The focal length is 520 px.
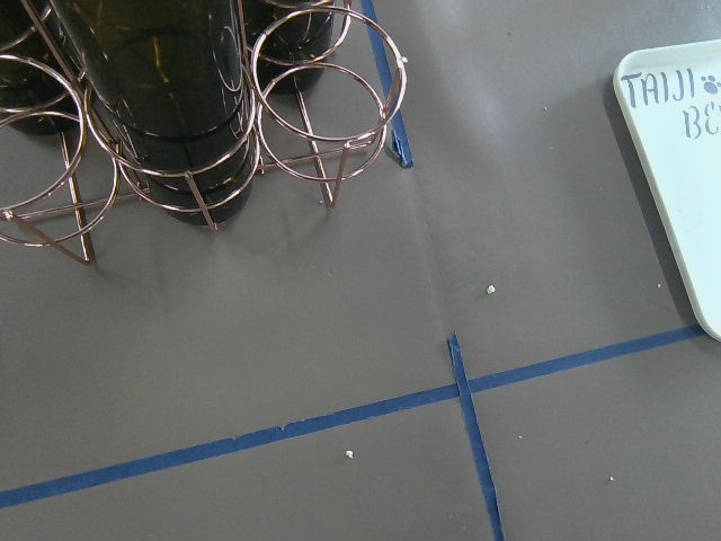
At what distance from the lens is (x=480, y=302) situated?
15.91 inches

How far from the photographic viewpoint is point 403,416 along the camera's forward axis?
1.235 feet

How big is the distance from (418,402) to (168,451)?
17.4 centimetres

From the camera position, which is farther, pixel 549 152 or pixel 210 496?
pixel 549 152

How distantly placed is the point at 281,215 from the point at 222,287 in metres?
0.069

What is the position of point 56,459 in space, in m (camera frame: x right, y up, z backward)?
(-0.195, -0.119, -0.335)

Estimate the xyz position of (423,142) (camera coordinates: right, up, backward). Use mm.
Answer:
(50, 106, -425)

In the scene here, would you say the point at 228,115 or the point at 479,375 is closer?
the point at 228,115

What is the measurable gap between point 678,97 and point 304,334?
0.399 metres

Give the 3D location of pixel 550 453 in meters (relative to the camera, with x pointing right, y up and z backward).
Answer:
(0.140, -0.133, -0.388)

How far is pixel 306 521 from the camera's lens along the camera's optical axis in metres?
0.352

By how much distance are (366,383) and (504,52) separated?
0.307 m

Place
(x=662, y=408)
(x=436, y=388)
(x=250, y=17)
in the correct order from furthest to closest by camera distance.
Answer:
(x=662, y=408) → (x=436, y=388) → (x=250, y=17)

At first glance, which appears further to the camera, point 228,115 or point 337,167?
point 337,167

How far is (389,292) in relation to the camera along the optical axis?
394 mm

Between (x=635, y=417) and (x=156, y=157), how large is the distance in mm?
387

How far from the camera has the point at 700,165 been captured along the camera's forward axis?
464mm

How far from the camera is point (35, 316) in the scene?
0.351 meters

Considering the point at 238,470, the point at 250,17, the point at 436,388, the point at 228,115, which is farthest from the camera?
the point at 436,388

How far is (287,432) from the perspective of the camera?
361mm

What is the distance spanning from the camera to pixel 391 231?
1.326ft

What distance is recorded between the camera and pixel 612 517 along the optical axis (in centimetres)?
38.6

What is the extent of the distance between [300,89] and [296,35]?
0.213ft
